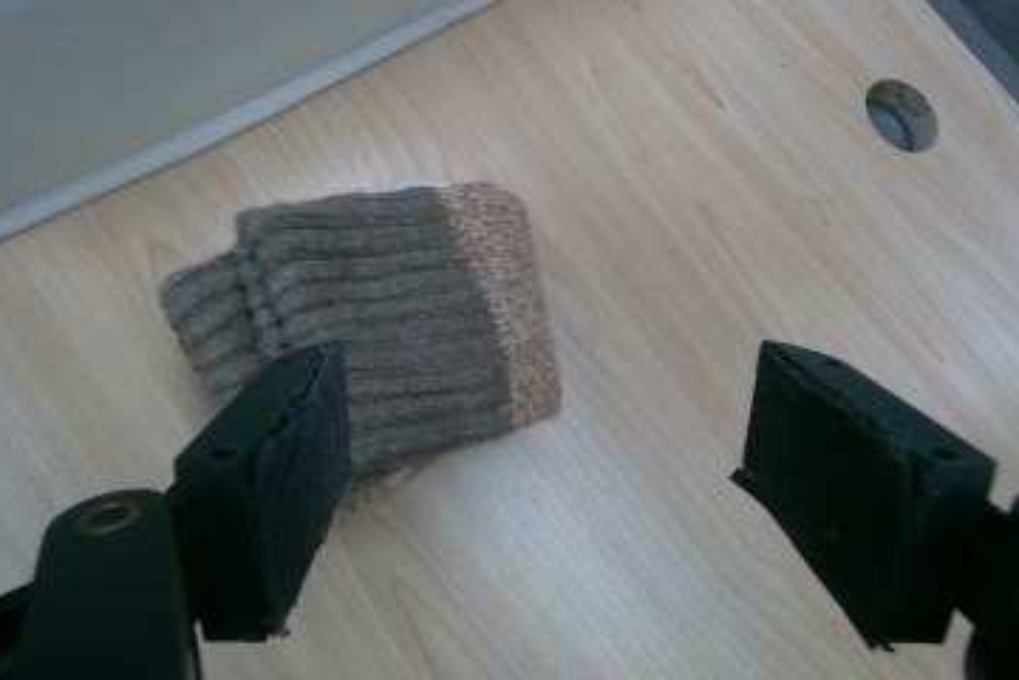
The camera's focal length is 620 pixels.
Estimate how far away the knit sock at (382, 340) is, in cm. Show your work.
Actual span ≈ 8.1 cm
Endpoints: (316, 203), (435, 451)
Span in the image = sqrt((435 - 316)^2 + (451 - 203)^2) = 275 px
Distance from the camera = focal length * actual span / span in the image = 620 * 8.1 / 275 = 18.3 cm
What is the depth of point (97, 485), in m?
0.22
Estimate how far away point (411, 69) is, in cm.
29.9
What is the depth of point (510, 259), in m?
0.21
